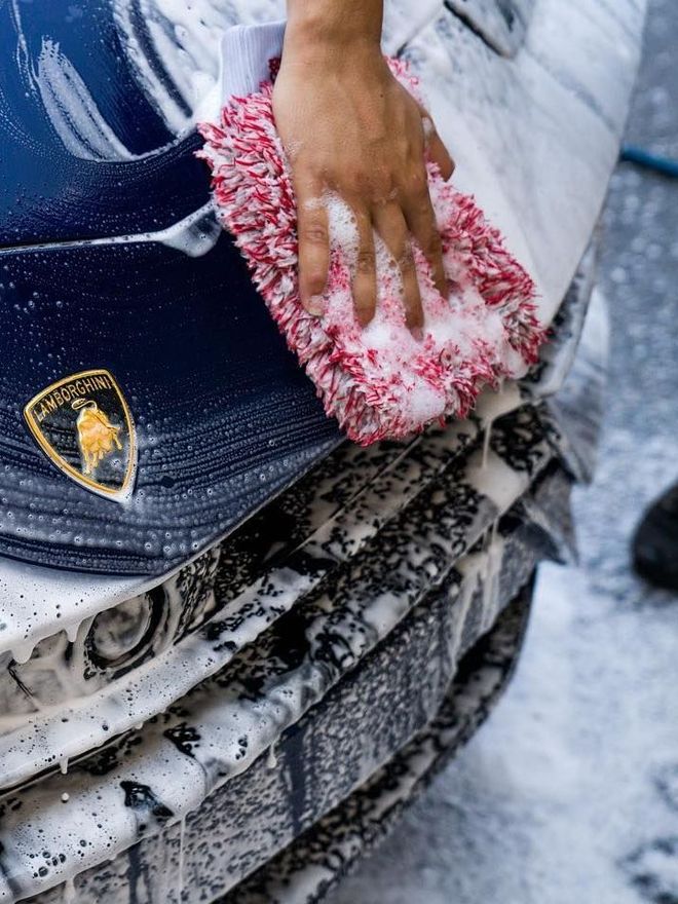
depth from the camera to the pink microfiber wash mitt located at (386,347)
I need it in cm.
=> 115.8
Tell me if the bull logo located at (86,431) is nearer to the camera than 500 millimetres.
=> No.
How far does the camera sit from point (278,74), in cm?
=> 117.0
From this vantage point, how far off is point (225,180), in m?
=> 1.134
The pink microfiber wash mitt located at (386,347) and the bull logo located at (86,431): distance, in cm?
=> 21.6
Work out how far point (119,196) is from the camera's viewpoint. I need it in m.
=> 1.108
